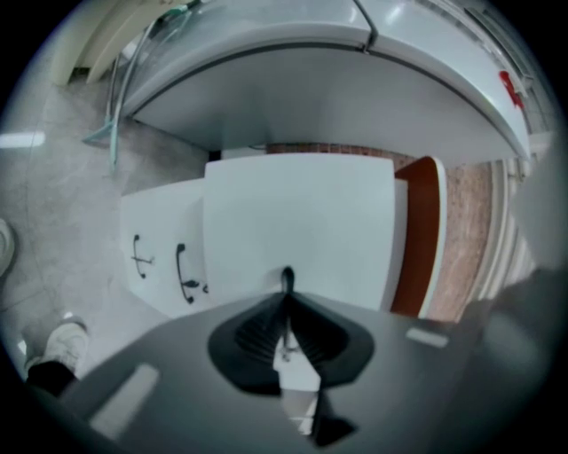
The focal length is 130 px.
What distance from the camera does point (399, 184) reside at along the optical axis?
162 mm

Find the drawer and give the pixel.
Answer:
(302, 222)

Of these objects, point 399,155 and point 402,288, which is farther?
point 399,155

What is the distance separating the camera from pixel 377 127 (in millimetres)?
375

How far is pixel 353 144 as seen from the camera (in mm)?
573

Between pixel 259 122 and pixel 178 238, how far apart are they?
1.597 feet

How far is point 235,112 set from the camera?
13.91 inches

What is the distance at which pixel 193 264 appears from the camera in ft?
0.646

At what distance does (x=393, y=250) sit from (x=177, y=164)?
0.817 meters

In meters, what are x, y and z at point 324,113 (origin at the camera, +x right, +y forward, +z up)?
(0.128, 0.361, 0.370)

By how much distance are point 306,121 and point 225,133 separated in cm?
35.3

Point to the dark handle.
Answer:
(285, 278)

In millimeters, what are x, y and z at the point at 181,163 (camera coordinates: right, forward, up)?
(-506, 519, 298)

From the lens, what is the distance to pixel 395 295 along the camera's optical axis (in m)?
0.170

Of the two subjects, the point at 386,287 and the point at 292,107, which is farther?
the point at 292,107

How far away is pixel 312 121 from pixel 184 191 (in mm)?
480

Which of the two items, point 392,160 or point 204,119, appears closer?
point 204,119

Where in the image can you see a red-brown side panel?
(426,231)

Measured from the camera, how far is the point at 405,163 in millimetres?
593

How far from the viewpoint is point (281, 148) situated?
26.88 inches
